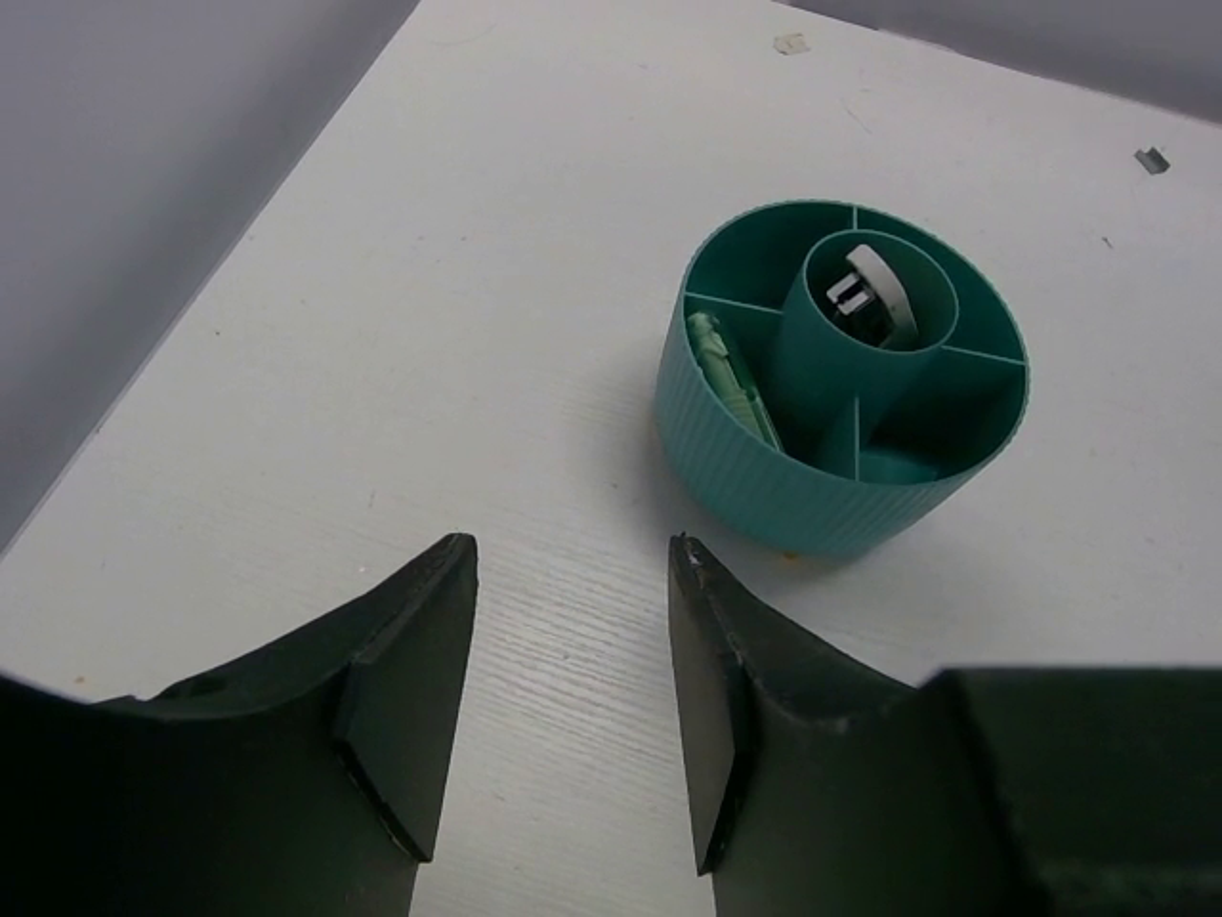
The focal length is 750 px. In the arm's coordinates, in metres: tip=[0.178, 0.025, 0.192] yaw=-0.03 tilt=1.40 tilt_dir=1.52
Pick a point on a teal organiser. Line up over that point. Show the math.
Teal organiser: pixel (957, 409)
Spot straight below the gripper: (523, 725)
Offset right in the image: about 0.185 m
Offset up in the image: about 0.131 m
Image right, in the arm's axes = (cos(yaw), sin(yaw)) = (cos(-0.03), sin(-0.03)) = (1.000, -0.030)
Image up, in the arm's axes = (-sin(yaw), cos(yaw)) = (0.030, 1.000)
Move = offset right * image right + offset up * image up = 0.185 * (1.000, -0.030) + 0.131 * (0.030, 1.000) = (0.189, 0.125) m
Goal = tip + move = (0.178, 0.025) + (0.189, 0.125) = (0.367, 0.150) m
Length of the move = sqrt(0.189^2 + 0.125^2) = 0.227 m
Lined up before the move (within 0.02 m)? 0.227 >= 0.02, so no
